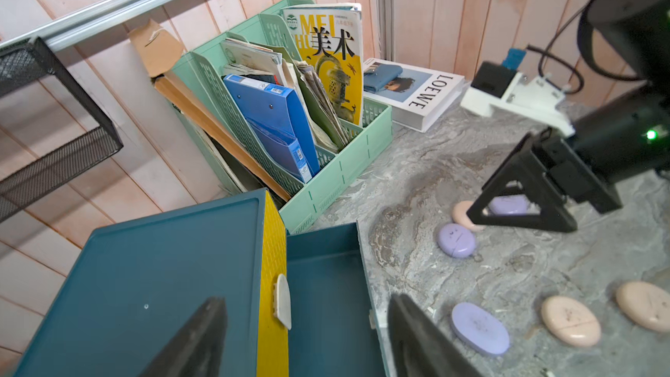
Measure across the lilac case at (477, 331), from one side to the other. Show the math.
Actual span: about 4.3 cm
Edge pixels: (468, 344), (490, 314)
Span in pixels = sqrt((490 - 468)^2 + (344 - 314)^2) = 37 px
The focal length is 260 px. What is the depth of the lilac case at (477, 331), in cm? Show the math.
Distance = focal length * actual span / span in pixels = 260 * 4.3 / 37 = 30.2 cm
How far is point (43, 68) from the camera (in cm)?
26.5
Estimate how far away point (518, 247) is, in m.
0.378
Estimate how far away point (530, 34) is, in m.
0.572
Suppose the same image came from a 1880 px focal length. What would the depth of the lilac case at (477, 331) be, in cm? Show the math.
Distance = focal length * actual span / span in pixels = 1880 * 4.3 / 37 = 218.5 cm
